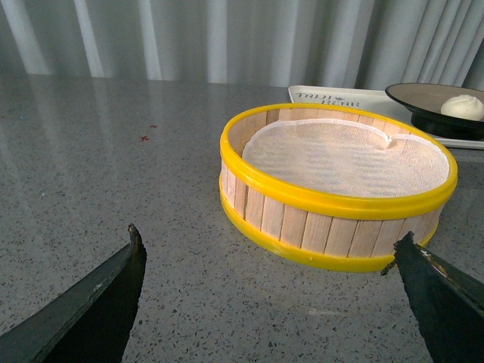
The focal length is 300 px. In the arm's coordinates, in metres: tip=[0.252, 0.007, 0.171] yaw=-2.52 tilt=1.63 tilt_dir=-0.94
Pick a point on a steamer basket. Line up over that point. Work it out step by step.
Steamer basket: at (336, 186)
Where the gripper would land: below the image
Gap right in the image ≈ 0.084 m
Gap up in the image ≈ 0.179 m
Image right, in the arm's axes = (cos(yaw), sin(yaw)) = (cos(-2.52), sin(-2.52)) = (-0.813, -0.582)
Image up, in the arm's axes = (-sin(yaw), cos(yaw)) = (0.582, -0.813)
Move = gap right * image right + gap up * image up = 0.084 * (-0.813, -0.582) + 0.179 * (0.582, -0.813) = (0.036, -0.194) m
Target = tip + move = (0.252, 0.007) + (0.036, -0.194) = (0.288, -0.187) m
Length of the move = sqrt(0.036^2 + (-0.194)^2) = 0.197 m
Lined up already (within 0.02 m)? 0.197 >= 0.02, so no
